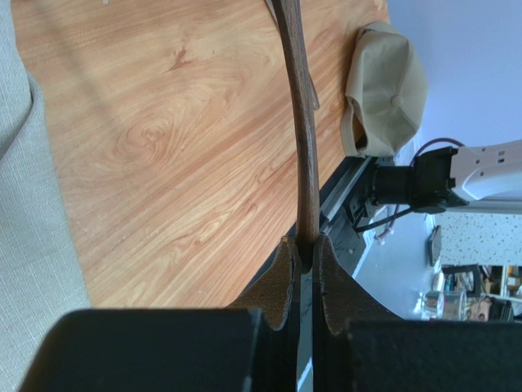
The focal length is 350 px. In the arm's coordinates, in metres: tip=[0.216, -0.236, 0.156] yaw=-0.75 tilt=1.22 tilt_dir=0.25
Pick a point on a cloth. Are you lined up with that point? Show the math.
Cloth: at (20, 283)
Spot straight below the gripper: (117, 230)
Error right in the image: about -0.060 m
Error up in the image: about -0.023 m
Image right, in the arm's axes = (cos(yaw), sin(yaw)) = (cos(-0.75), sin(-0.75)) = (0.732, -0.682)
Image up, in the arm's axes = (-sin(yaw), cos(yaw)) = (0.682, 0.732)
Move = error right * image right + error up * image up = -0.060 * (0.732, -0.682) + (-0.023) * (0.682, 0.732) = (-0.060, 0.024) m
Target = tip + move = (0.216, -0.236) + (-0.060, 0.024) = (0.156, -0.212) m
Distance to move = sqrt((-0.060)^2 + 0.024^2) = 0.065 m
Lined up (within 0.02 m)? 0.065 >= 0.02, so no
